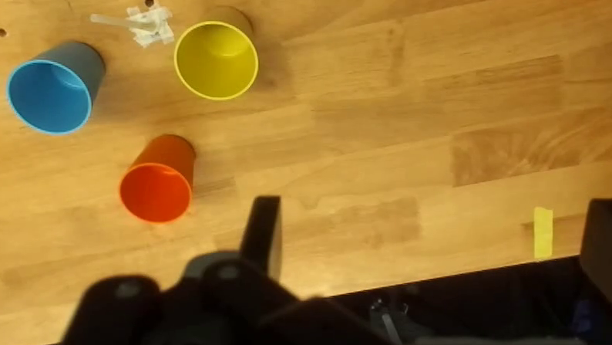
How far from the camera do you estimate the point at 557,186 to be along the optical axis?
2.312 feet

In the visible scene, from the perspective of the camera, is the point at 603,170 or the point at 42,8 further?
the point at 603,170

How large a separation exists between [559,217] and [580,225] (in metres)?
0.035

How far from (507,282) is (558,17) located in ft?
4.017

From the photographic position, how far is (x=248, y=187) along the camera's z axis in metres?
0.701

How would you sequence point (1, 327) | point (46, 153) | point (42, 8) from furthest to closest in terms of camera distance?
1. point (1, 327)
2. point (46, 153)
3. point (42, 8)

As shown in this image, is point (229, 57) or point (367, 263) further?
point (367, 263)

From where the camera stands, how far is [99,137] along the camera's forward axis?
26.15 inches

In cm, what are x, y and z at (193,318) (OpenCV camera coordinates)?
(-2.2, 2.9, 11.3)

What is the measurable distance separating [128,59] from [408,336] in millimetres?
1417

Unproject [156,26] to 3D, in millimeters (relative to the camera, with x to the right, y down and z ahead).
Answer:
(-156, -153, 592)

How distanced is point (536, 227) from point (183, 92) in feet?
1.577

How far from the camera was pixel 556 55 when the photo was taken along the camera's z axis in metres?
0.611

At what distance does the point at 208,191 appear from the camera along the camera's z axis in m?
0.705

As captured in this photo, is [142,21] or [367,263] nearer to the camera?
[142,21]

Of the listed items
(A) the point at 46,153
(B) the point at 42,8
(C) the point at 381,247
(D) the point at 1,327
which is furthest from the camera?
(D) the point at 1,327

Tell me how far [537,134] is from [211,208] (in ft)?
1.341

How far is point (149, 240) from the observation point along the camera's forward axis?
0.744 meters

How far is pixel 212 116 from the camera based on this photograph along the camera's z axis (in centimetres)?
64.9

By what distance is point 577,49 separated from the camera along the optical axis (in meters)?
0.608

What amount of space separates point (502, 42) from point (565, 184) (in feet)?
0.714

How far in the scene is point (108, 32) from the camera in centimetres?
59.6

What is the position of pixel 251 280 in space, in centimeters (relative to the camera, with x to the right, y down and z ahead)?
(-1.1, 2.2, 11.4)
